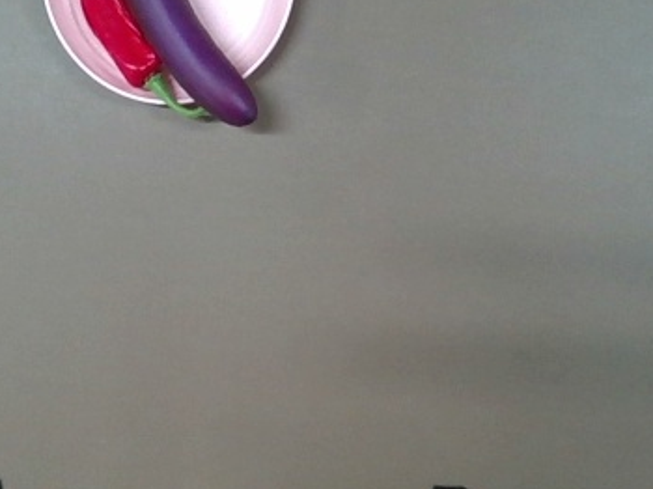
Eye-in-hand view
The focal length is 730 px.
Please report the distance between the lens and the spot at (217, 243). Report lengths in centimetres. 60.8 centimetres
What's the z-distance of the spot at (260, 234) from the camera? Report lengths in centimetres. 60.8 centimetres
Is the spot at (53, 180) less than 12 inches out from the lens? No
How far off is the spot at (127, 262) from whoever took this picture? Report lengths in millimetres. 607 millimetres
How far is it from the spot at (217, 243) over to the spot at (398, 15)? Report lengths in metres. 0.236 metres
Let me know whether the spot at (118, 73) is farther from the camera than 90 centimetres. No
